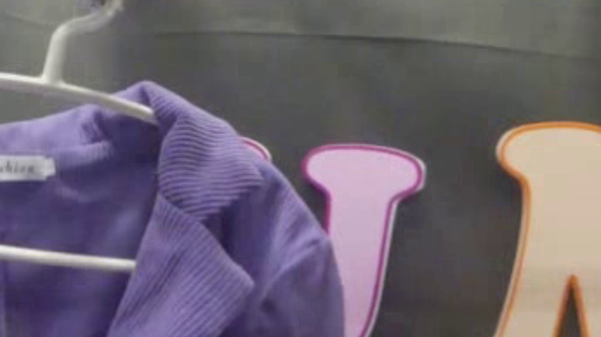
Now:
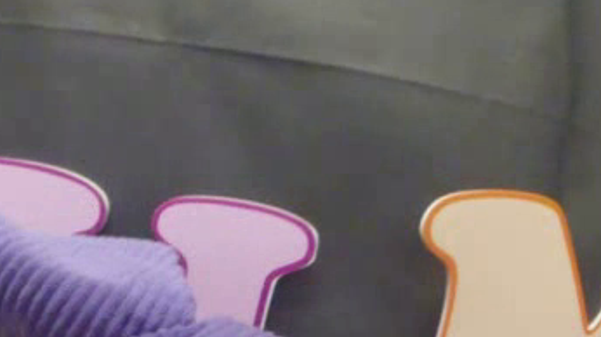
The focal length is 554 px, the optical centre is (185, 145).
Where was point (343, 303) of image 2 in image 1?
[448, 219]
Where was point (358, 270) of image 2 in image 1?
[459, 193]
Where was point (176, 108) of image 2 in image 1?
[314, 82]
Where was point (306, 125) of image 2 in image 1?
[410, 87]
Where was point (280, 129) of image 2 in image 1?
[391, 91]
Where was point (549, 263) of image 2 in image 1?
out of view
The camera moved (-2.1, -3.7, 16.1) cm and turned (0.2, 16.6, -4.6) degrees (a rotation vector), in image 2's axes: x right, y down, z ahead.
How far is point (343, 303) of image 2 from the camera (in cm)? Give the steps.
Same point in image 1: (448, 219)
Lens distortion: too large to triangulate
Depth by eye ≈ 39.9 cm
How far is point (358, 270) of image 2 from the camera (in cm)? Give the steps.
Same point in image 1: (459, 193)
Lens distortion: too large to triangulate
Depth by eye ≈ 40.1 cm
